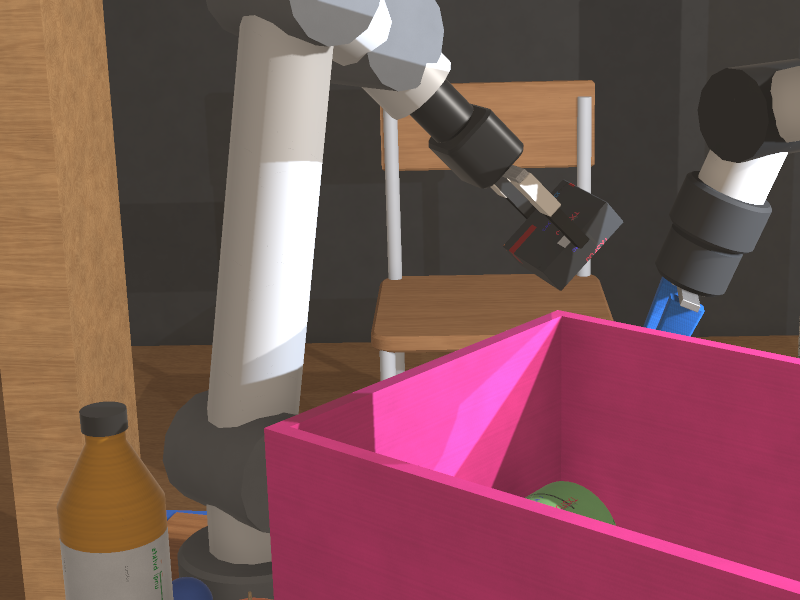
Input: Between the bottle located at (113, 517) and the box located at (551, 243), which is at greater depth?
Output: Of the bottle located at (113, 517) and the box located at (551, 243), the more remote from the camera is the box.
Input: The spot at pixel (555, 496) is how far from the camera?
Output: The camera depth at the spot at pixel (555, 496) is 1015 millimeters.
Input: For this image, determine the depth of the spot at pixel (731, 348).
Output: The distance between the lens and the spot at pixel (731, 348) is 988 millimeters.
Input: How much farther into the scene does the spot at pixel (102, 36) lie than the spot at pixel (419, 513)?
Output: The range offset of the spot at pixel (102, 36) beyond the spot at pixel (419, 513) is 1678 millimeters.
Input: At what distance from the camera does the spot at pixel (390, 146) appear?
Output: The distance from the camera to the spot at pixel (390, 146) comes out to 2903 millimeters.
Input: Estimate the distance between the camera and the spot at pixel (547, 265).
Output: The spot at pixel (547, 265) lies at roughly 1301 millimeters from the camera.
